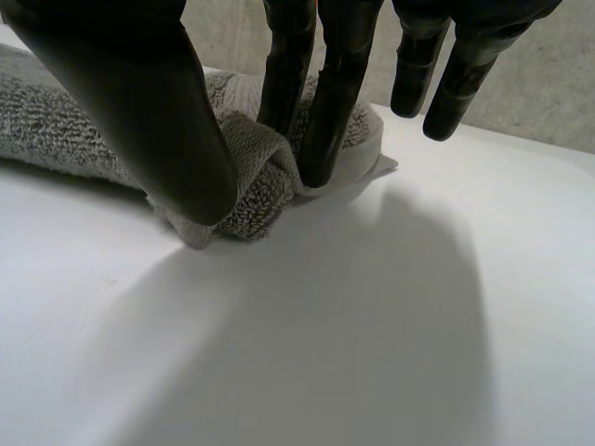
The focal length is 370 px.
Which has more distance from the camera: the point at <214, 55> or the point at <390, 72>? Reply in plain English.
As for the point at <390, 72> and the point at <214, 55>, the farther away is the point at <214, 55>.
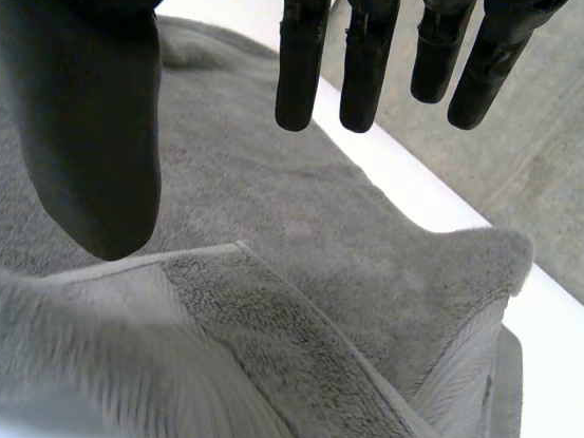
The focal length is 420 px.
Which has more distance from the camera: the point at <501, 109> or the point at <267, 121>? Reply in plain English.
As for the point at <267, 121> and the point at <501, 109>, the farther away is the point at <501, 109>.
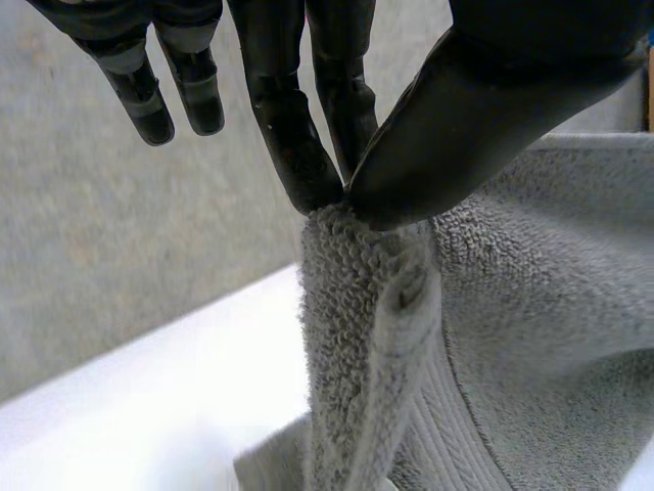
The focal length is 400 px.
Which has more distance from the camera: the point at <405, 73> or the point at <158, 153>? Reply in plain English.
As for the point at <158, 153> and the point at <405, 73>, the farther away is the point at <405, 73>.
